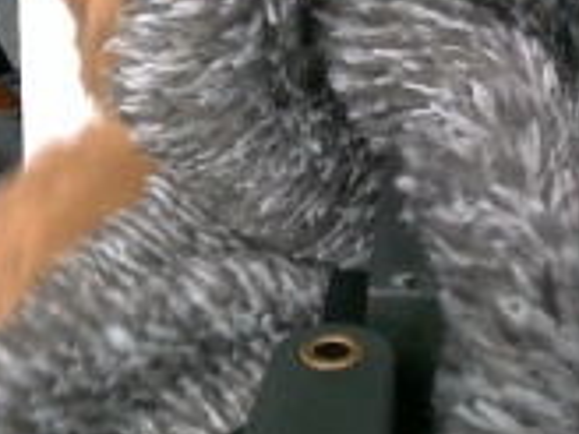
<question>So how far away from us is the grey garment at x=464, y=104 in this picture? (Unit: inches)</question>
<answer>Its depth is about 3.2 in.</answer>
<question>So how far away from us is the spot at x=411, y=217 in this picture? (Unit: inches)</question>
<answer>Its depth is about 3.4 in.</answer>
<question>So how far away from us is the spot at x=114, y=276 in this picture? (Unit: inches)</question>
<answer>Its depth is about 4.3 in.</answer>
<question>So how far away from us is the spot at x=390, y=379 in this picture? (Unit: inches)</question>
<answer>Its depth is about 2.7 in.</answer>
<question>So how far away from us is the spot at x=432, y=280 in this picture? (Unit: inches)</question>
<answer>Its depth is about 3.2 in.</answer>
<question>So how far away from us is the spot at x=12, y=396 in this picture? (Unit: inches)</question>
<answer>Its depth is about 3.8 in.</answer>
